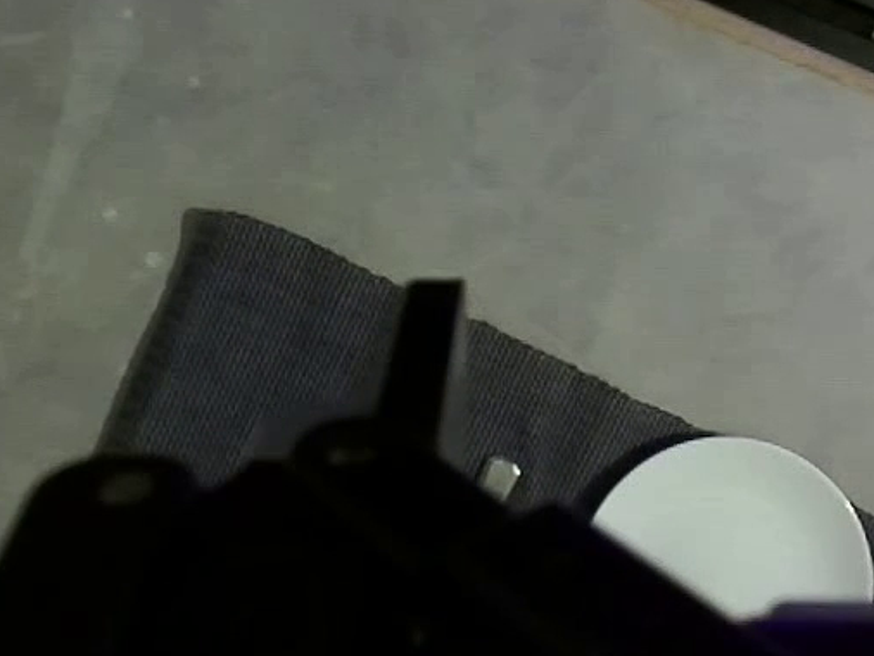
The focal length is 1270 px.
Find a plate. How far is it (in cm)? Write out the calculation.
Position in the image: (750, 522)
Edge pixels: (642, 455), (862, 601)
Apparent span = √((862 - 642)² + (601 - 455)²) = 264 px
Physical span ≈ 12.6 cm
Depth = focal length × physical span / apparent span = 1270 × 12.6 / 264 = 60.6 cm
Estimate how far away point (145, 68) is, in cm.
59.6
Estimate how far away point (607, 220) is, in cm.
60.2
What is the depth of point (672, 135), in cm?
60.4
